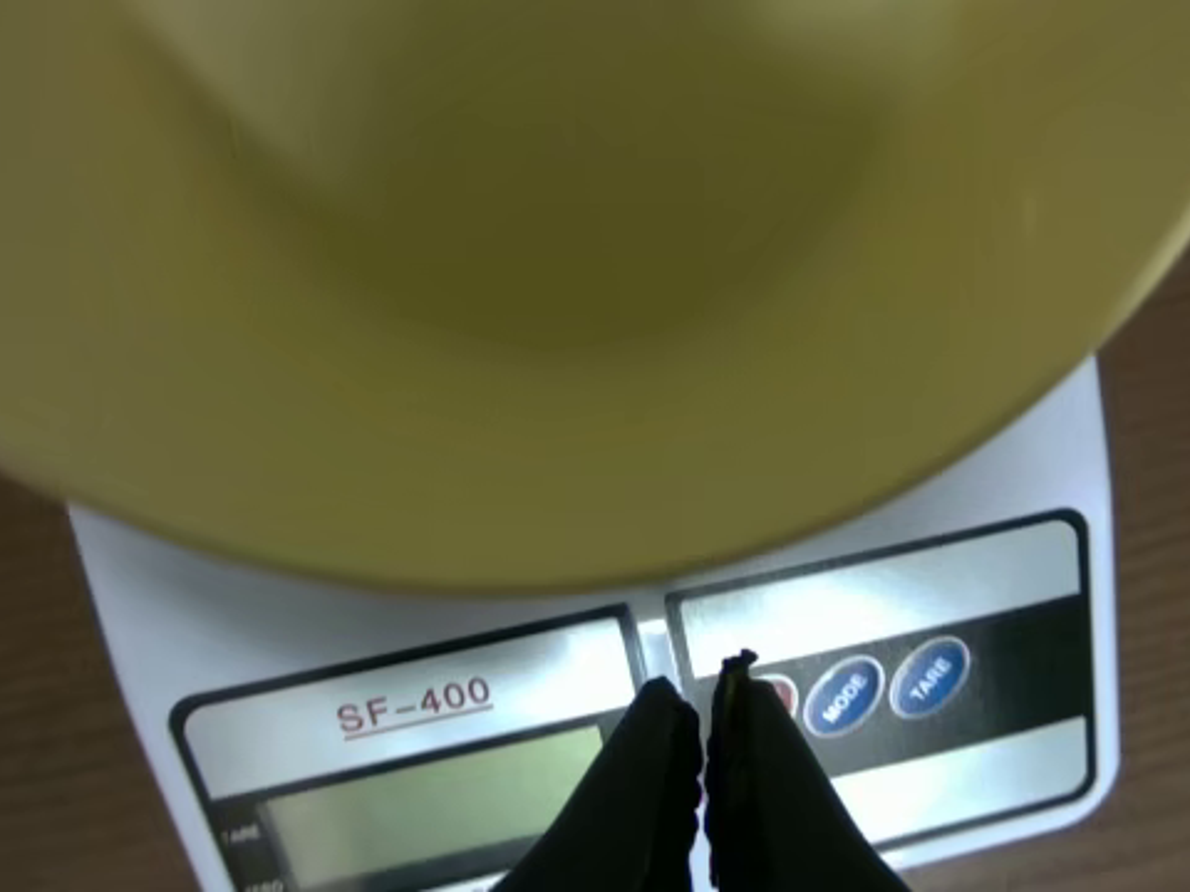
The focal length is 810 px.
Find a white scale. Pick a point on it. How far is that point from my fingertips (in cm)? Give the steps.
Where the fingertips would meet: at (702, 731), depth ≈ 9.5 cm
White scale: at (375, 727), depth ≈ 12.0 cm
Ahead = object depth − fingertip depth = 12.0 − 9.5 = 2.5 cm
Right of the fingertips ≈ -4.9 cm
Down from the fingertips ≈ 0.8 cm
Total distance = √(ahead² + right² + down²) = √(2.5² + (-4.9)² + 0.8²) = 5.6 cm
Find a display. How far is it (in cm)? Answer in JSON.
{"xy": [464, 804], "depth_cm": 12.5}
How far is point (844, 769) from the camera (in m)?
0.13
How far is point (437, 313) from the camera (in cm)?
8.7
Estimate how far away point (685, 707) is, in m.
0.09
